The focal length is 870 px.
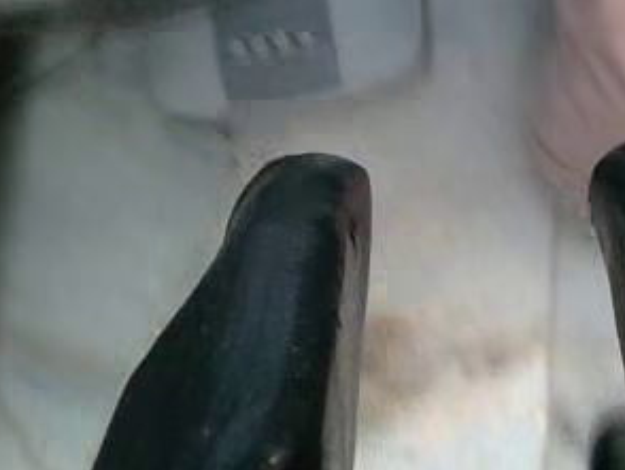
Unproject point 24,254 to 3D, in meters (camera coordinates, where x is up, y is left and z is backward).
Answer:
(-0.015, 0.263, -0.848)

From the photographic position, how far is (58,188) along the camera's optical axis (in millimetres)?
839

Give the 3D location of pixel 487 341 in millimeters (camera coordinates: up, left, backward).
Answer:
(-80, -134, -656)

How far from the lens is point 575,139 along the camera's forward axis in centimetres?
44.3

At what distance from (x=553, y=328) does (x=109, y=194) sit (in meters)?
0.42

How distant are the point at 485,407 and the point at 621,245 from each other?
1.919 feet

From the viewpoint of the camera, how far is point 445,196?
67.3 cm

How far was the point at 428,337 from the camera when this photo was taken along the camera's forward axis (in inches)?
26.41

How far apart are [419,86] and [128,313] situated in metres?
0.33

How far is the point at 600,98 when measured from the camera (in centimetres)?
38.8

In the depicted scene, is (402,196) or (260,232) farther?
(402,196)

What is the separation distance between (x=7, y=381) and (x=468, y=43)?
510 millimetres

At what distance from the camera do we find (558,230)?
64.4 centimetres

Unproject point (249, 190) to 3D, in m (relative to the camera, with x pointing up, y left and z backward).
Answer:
(0.005, 0.006, -0.090)

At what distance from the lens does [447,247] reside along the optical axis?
2.200ft

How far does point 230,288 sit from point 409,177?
0.62m

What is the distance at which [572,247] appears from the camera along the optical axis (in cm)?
64.0

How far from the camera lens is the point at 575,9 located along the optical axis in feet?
1.19

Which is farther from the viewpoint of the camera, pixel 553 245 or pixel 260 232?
pixel 553 245

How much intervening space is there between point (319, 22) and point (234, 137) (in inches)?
5.24
